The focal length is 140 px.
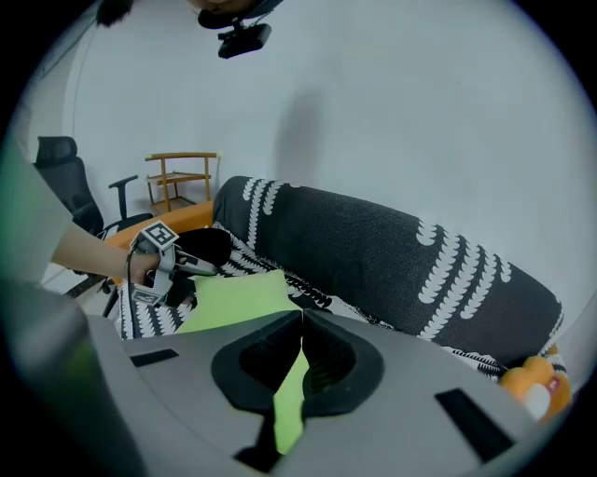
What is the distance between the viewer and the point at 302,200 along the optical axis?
15.60 inches

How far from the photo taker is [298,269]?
440mm

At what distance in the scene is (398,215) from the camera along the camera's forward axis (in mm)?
284

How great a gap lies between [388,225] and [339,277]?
0.182 m

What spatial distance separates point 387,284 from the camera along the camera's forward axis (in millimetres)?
298

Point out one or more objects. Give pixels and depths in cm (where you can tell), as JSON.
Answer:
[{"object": "office chair", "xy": [65, 178]}, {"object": "star pillow", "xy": [234, 299]}, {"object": "wooden chair", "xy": [182, 178], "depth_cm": 54.0}]

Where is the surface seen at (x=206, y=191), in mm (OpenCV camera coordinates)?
(-529, -273, 667)

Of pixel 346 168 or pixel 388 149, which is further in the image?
pixel 346 168

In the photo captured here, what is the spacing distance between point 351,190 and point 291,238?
22.4 cm

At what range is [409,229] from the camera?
0.265m

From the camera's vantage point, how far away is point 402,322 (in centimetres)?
28.4

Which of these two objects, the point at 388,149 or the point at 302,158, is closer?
the point at 388,149

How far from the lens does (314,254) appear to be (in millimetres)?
397

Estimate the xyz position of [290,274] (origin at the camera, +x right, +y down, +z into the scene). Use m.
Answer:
(-0.040, 0.112, 0.462)

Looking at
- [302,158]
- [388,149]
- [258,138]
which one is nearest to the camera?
[388,149]

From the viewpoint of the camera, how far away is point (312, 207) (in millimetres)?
381

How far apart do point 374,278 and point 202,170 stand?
1020 millimetres

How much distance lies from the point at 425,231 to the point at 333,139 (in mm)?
331
